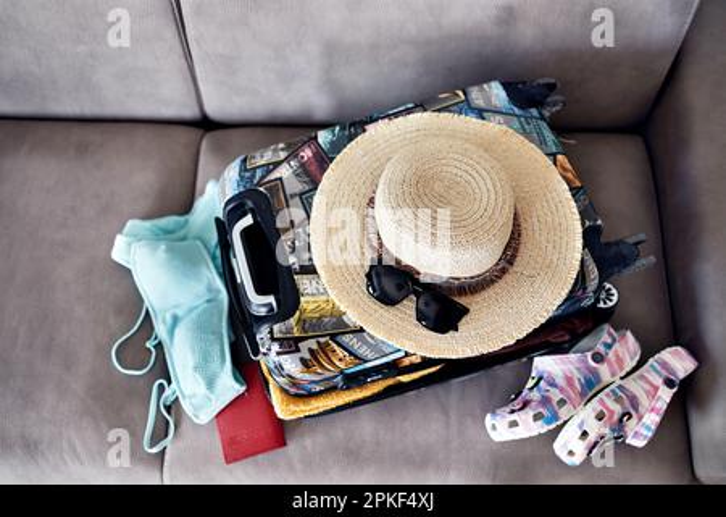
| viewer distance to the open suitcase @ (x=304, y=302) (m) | 1.1 |
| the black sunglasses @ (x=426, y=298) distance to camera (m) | 1.0 |
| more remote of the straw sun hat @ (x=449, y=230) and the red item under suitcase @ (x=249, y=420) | red item under suitcase |
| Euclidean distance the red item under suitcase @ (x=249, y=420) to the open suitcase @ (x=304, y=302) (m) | 0.2 |
